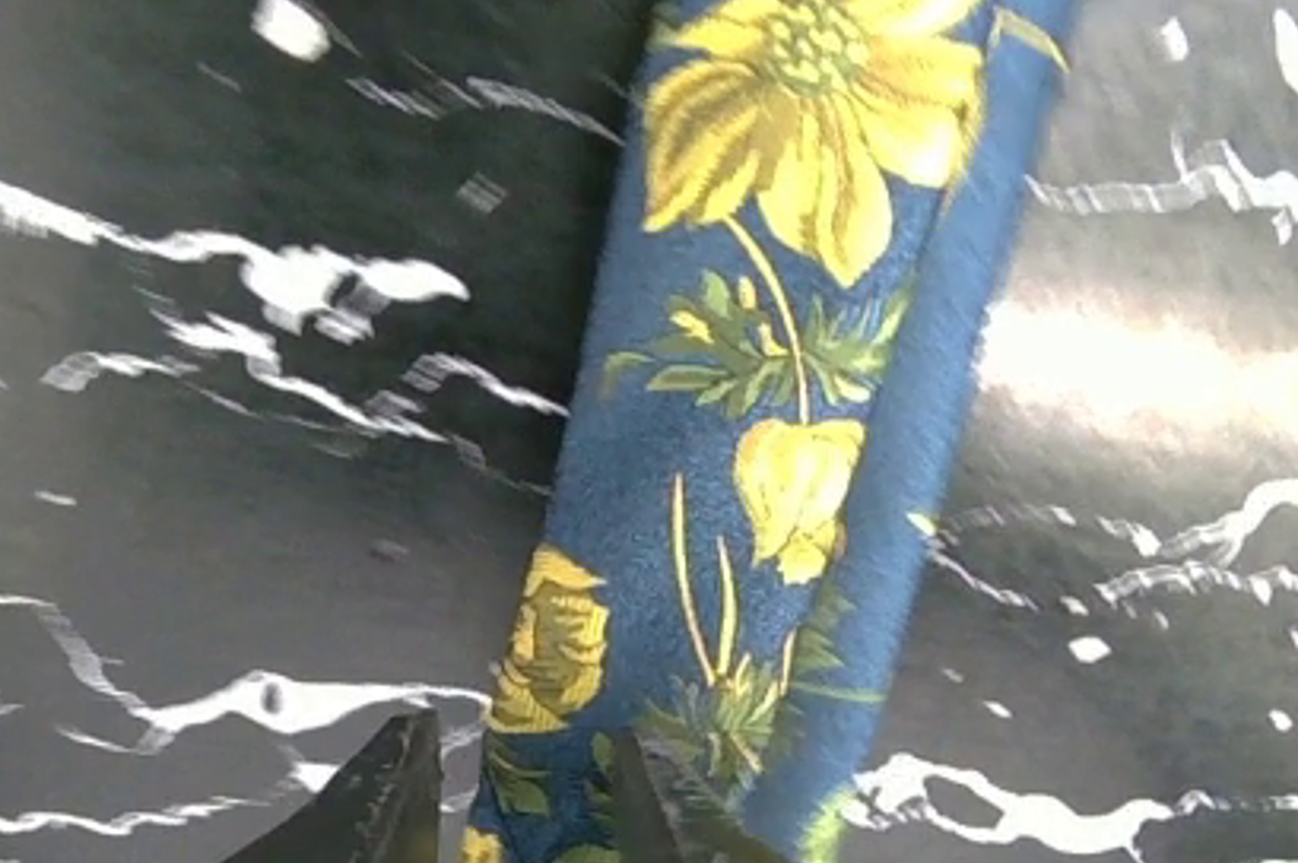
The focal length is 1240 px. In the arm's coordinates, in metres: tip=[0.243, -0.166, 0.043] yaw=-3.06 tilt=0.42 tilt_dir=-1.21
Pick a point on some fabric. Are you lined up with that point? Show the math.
Fabric: at (855, 65)
Spot straight below the gripper: (531, 752)
Offset right in the picture: about 0.030 m
Offset up in the picture: about 0.077 m
Picture right, in the arm's axes = (cos(yaw), sin(yaw)) = (cos(-3.06), sin(-3.06)) = (-0.997, -0.082)
Picture up, in the arm's axes = (-sin(yaw), cos(yaw)) = (0.082, -0.997)
Move = offset right * picture right + offset up * picture up = 0.030 * (-0.997, -0.082) + 0.077 * (0.082, -0.997) = (-0.024, -0.079) m
New position = tip + move = (0.243, -0.166) + (-0.024, -0.079) = (0.219, -0.245) m
Distance to move = sqrt((-0.024)^2 + (-0.079)^2) = 0.083 m
Lined up (within 0.02 m)? 0.083 >= 0.02, so no
